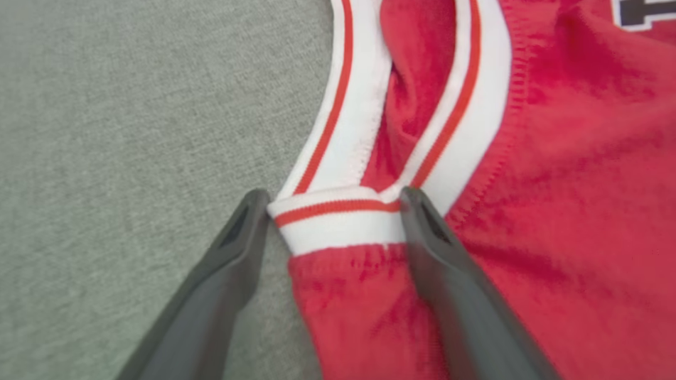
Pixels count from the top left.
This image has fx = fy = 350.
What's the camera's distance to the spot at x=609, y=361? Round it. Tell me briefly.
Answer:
That's 8 cm.
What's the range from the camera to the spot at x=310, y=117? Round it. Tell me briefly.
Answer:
I'd say 12 cm.
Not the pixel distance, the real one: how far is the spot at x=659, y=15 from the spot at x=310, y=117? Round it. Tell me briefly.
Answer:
Close to 12 cm.
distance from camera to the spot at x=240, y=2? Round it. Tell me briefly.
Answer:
Around 15 cm.
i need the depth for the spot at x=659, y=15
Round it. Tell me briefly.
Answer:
11 cm, roughly.
